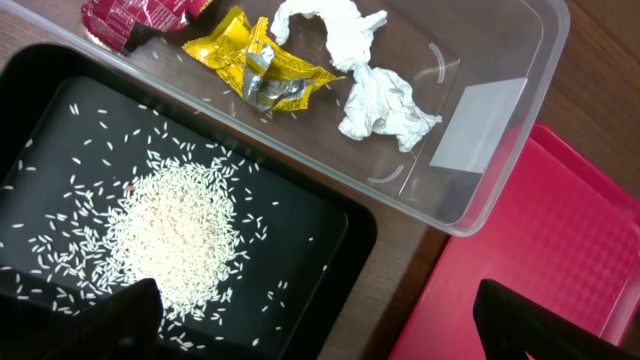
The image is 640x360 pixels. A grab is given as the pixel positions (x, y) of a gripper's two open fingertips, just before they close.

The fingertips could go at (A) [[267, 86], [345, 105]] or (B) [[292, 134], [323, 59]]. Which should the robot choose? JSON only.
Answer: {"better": "B", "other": "finger_hits_object"}

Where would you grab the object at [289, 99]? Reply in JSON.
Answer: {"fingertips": [[232, 39], [317, 108]]}

